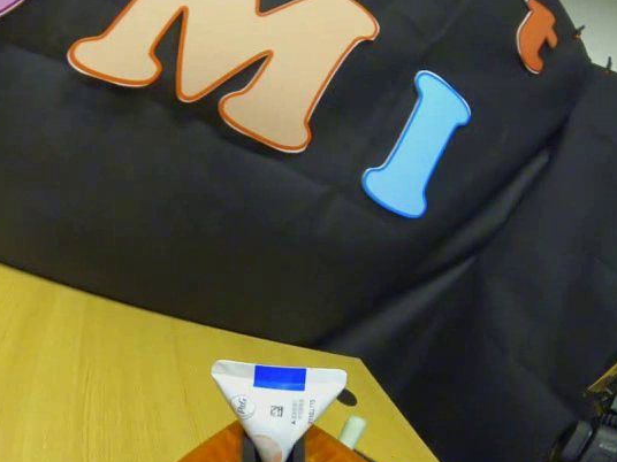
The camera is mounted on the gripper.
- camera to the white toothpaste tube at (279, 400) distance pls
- ~11.6 cm.
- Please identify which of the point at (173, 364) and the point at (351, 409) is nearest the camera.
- The point at (173, 364).
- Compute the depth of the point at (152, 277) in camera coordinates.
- ~50.0 cm.
